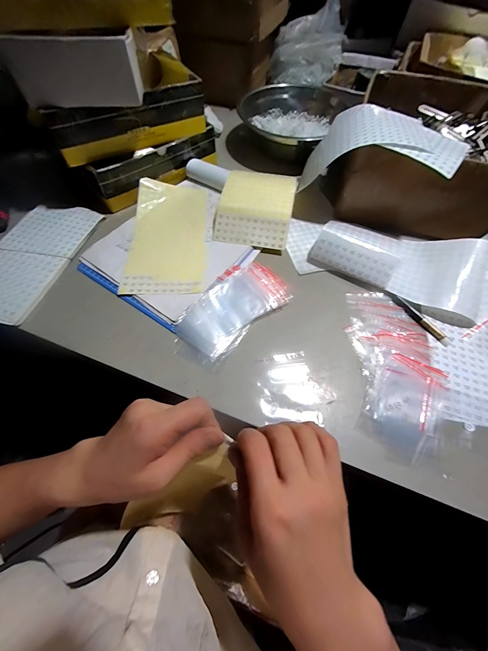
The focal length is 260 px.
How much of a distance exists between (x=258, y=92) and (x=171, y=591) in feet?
2.822

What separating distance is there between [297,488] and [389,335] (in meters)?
0.261

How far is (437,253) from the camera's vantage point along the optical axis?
0.412 meters

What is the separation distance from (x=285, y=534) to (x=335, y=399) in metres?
0.184

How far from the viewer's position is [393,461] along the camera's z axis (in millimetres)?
289

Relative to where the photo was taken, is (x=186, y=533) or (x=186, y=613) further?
(x=186, y=533)

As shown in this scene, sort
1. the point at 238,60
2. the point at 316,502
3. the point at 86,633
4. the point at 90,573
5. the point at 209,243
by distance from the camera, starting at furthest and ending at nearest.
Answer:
the point at 238,60
the point at 209,243
the point at 90,573
the point at 86,633
the point at 316,502

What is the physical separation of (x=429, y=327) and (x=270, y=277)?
0.237 m

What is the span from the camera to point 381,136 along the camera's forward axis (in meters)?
0.378

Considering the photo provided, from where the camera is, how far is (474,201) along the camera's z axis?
408mm

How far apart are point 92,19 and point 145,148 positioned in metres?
0.150

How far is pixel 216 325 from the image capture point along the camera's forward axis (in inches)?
14.20

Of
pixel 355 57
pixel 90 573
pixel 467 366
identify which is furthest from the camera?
pixel 355 57

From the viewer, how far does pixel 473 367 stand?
0.344 metres

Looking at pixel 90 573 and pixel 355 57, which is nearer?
pixel 90 573

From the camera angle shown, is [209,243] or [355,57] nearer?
[209,243]

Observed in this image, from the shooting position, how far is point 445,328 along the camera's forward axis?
375mm

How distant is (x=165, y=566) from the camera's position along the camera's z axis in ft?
0.913

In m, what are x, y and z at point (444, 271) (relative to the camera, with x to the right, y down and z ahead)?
(0.308, -0.082, 0.400)

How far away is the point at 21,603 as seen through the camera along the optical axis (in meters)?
0.198

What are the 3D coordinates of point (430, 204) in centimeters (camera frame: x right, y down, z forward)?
(30.6, -19.9, 42.8)

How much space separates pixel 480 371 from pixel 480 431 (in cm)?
8.1

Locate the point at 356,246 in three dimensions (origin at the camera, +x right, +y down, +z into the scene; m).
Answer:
(0.172, -0.121, 0.397)
